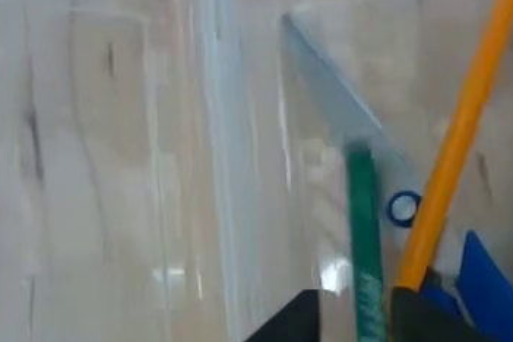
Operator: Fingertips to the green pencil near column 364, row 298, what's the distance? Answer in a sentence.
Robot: Measured at the fingertips, my distance to the green pencil near column 364, row 298 is 2.5 centimetres.
